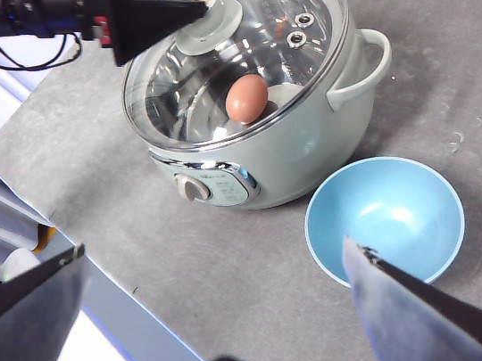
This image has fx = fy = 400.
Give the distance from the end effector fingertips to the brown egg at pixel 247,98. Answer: Something like 311 mm.
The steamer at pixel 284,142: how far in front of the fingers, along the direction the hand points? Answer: I'd say 210 mm.
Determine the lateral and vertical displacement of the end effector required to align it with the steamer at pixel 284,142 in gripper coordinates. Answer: Move the gripper 55 mm to the right and 23 mm down.
